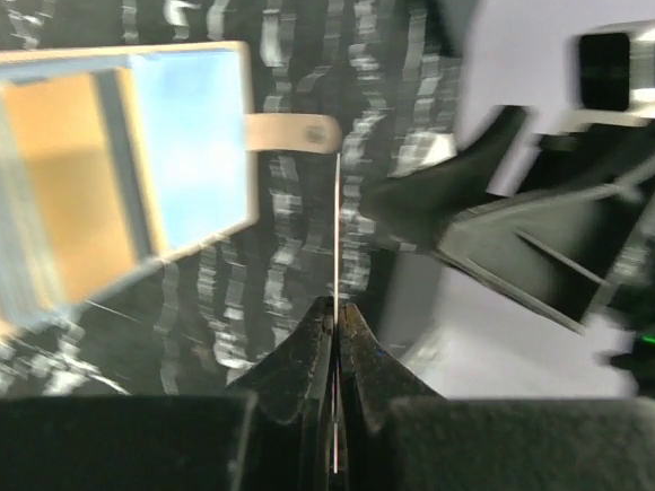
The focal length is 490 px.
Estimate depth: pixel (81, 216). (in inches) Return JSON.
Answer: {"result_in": 8.1}
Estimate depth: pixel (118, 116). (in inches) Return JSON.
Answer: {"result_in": 8.3}
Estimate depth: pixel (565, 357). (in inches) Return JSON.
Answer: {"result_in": 24.9}
